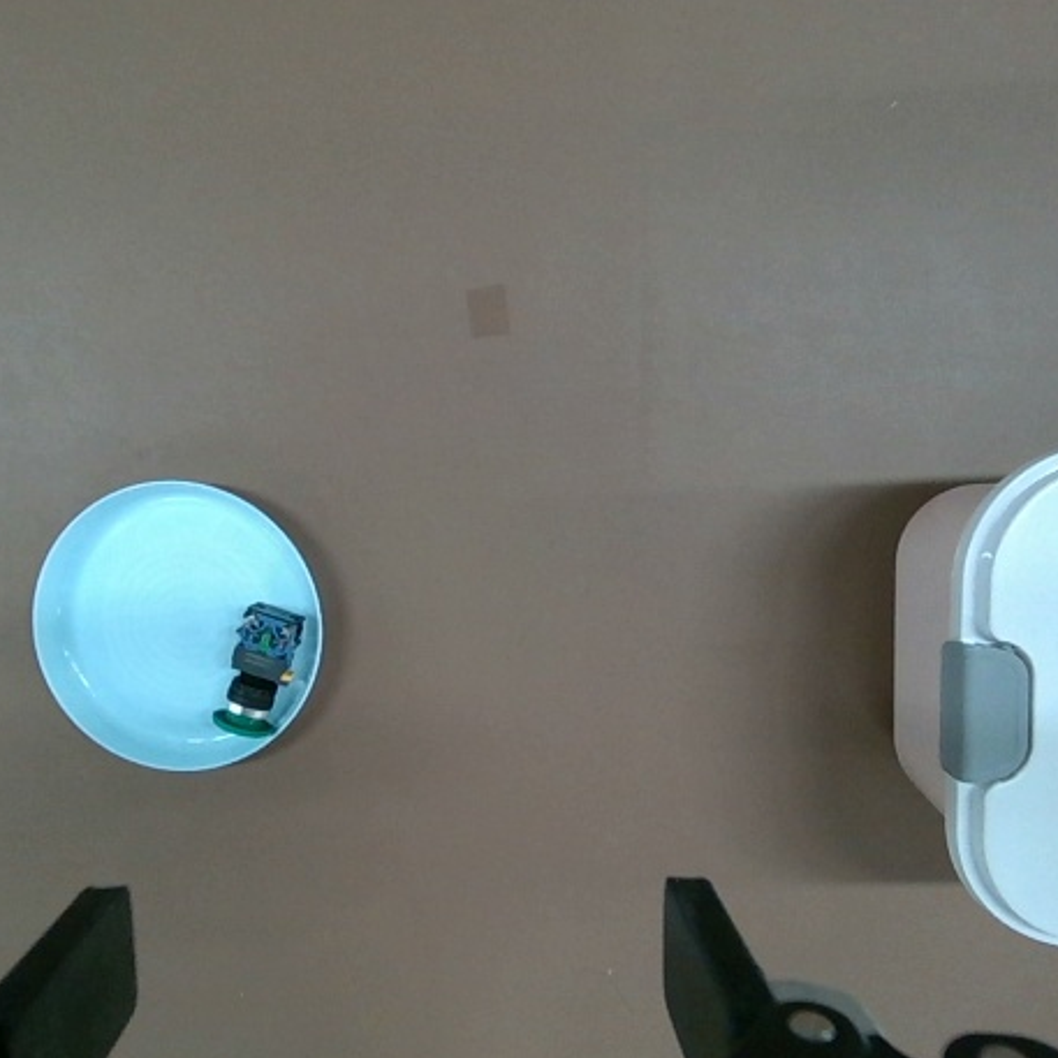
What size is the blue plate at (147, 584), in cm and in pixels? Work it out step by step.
Real span ≈ 18.2 cm
Opposite edges: (177, 482), (177, 769)
Apparent span = 769 - 482 = 287 px
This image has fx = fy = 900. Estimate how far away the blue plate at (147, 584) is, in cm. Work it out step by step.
Distance = focal length * real span / apparent span = 900 * 18.2 / 287 = 57.1 cm
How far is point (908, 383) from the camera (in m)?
0.54
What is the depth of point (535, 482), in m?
0.55
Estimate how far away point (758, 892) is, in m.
0.57
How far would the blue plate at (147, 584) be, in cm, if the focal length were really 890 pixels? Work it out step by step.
Distance = focal length * real span / apparent span = 890 * 18.2 / 287 = 56.4 cm
